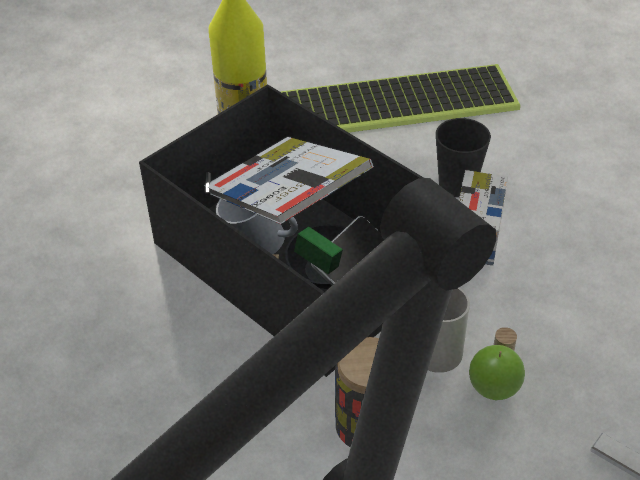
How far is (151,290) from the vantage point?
1.506 m

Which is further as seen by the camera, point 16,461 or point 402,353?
point 16,461

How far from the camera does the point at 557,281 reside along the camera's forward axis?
4.944ft

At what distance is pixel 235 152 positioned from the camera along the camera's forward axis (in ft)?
5.266

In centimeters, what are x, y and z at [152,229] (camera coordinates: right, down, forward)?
(-26.1, -1.6, 155.3)

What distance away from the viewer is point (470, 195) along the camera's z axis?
1532mm

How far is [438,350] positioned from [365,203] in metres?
0.303

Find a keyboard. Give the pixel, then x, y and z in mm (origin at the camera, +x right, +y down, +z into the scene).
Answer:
(411, 98), at (166, -256, 1804)

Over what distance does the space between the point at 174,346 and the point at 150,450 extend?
0.649 metres

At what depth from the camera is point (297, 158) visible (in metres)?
1.454

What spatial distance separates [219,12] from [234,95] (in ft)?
0.463

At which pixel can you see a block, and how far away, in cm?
(318, 250), 137.2 cm

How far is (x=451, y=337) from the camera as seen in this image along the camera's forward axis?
4.387ft

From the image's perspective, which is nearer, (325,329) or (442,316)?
(325,329)

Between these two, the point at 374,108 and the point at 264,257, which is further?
the point at 374,108

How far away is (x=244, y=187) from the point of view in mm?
1429

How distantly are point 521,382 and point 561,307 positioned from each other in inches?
7.59

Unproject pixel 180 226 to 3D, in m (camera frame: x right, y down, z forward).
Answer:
(-0.206, -0.020, 1.471)

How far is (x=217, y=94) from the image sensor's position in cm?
165.5
